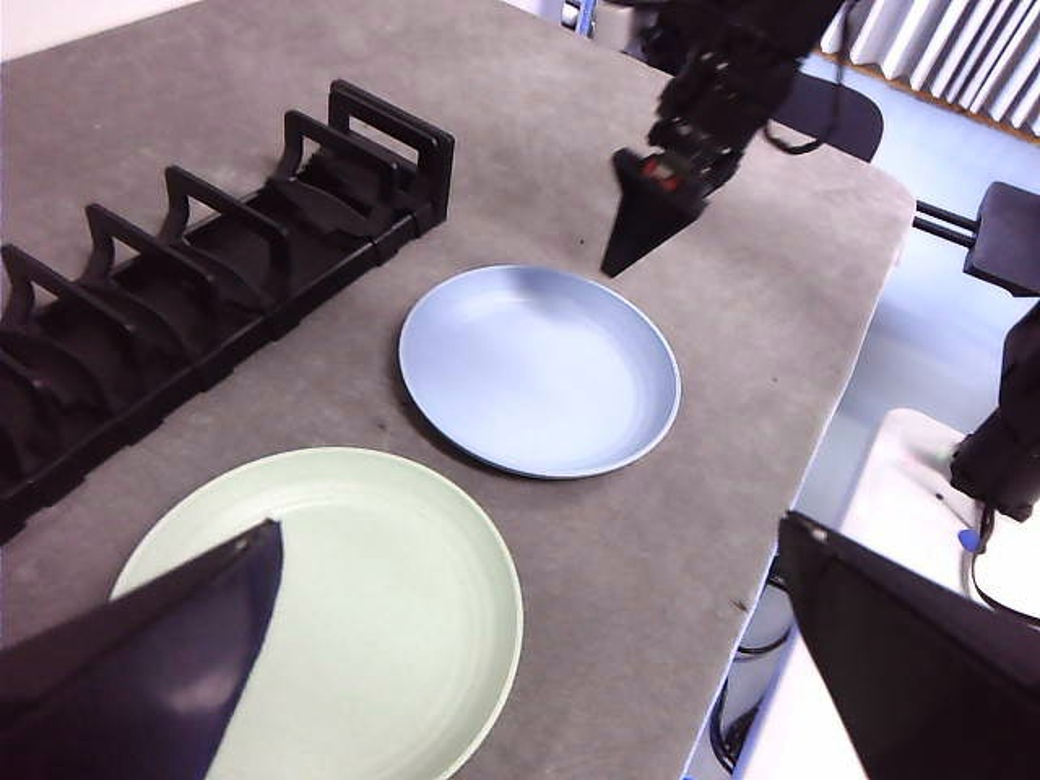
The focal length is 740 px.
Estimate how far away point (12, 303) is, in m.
0.44
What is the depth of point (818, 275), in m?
0.68
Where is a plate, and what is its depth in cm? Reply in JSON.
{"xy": [528, 361], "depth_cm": 54.0}
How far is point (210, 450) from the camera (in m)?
0.45
